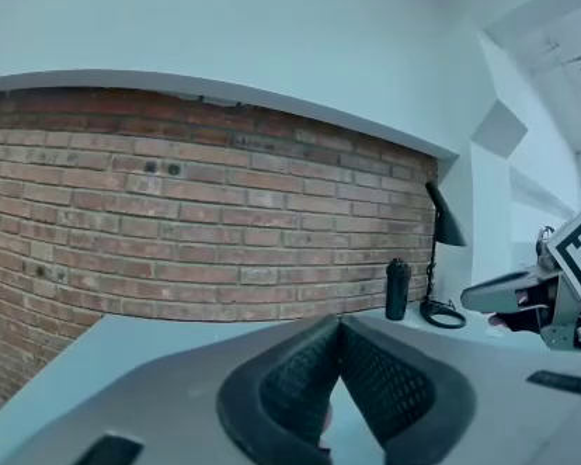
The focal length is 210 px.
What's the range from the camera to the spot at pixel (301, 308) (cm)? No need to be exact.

71

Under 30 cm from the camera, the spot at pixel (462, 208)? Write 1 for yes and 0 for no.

0

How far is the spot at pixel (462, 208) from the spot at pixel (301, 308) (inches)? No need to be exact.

30

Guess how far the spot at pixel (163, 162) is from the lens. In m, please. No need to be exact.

0.59

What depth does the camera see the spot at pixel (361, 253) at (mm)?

751

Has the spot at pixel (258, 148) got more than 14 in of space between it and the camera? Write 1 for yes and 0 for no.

1

